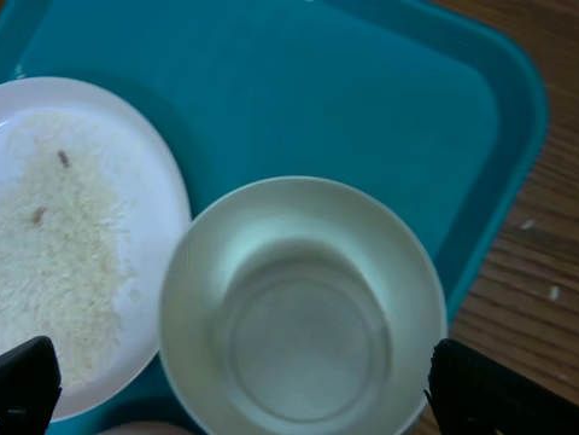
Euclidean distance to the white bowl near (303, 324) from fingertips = 0.114 m
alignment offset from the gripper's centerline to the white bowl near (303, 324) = right 0.031 m; down 0.064 m
